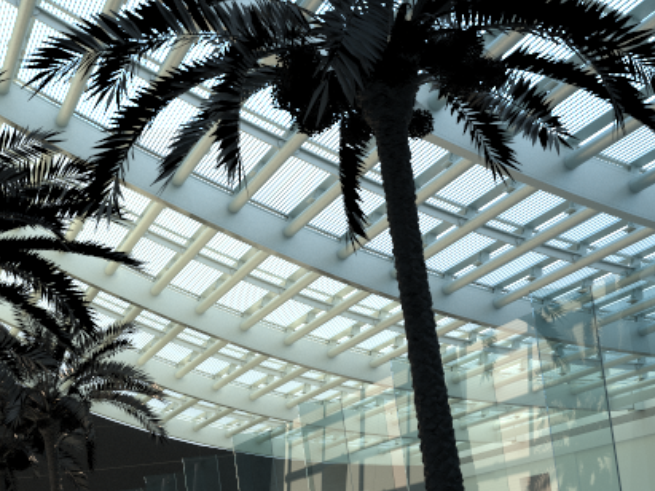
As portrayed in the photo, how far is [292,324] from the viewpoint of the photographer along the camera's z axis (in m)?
28.7

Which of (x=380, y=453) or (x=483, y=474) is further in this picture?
(x=380, y=453)

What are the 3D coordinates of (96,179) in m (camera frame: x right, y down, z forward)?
(-1.74, -0.48, 10.88)

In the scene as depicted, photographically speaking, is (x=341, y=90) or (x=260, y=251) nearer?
(x=341, y=90)

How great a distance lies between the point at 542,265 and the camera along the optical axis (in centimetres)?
2239

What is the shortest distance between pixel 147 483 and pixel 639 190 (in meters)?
9.93

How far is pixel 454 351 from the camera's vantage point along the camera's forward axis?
1257cm

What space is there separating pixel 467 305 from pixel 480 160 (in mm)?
6496

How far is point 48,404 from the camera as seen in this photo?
2798 cm

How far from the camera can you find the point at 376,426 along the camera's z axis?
1448 cm

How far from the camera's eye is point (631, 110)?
31.2 ft

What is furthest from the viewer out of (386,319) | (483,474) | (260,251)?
(386,319)

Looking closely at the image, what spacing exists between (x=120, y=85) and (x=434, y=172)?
906 cm

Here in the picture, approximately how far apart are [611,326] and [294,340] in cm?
1853

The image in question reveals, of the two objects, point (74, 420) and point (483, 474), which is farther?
point (74, 420)

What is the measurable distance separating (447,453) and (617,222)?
10.7 m

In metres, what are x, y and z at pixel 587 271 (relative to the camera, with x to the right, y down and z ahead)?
(4.19, 0.42, 22.39)

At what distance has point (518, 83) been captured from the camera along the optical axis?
40.0 feet

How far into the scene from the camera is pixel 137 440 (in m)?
40.1

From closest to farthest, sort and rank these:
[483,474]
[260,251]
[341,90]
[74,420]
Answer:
[341,90] → [483,474] → [260,251] → [74,420]

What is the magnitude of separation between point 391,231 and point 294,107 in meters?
1.15

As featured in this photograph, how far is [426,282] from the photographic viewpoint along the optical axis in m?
10.4

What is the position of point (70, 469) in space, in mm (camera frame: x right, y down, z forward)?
(-6568, 5739, 35732)
